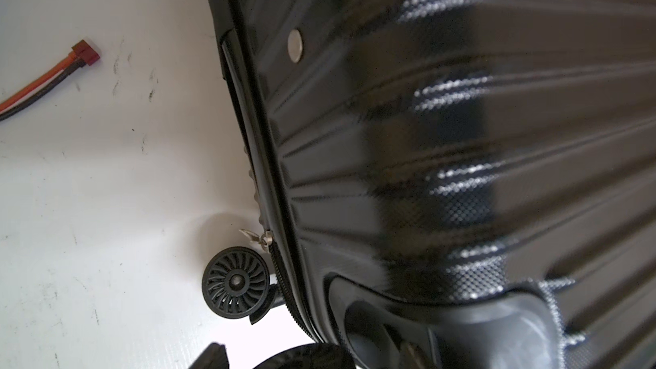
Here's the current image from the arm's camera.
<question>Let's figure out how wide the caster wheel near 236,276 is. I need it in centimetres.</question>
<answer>approx. 5.4 cm</answer>
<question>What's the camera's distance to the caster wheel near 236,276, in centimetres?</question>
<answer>approx. 22.6 cm</answer>
